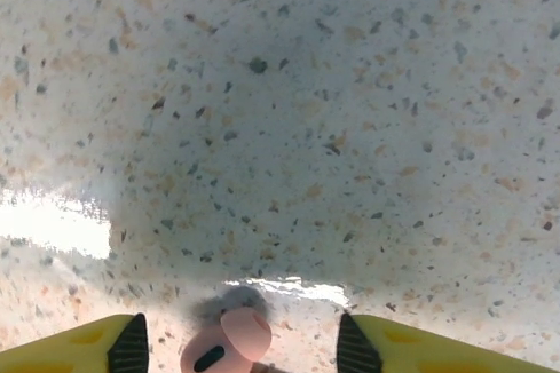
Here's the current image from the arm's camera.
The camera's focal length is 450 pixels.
[request] For this frame, decide whether the end effector is aligned with the pink earbud at x=217, y=358 to within 0.03 m.
(A) Yes
(B) No
[reply] (A)
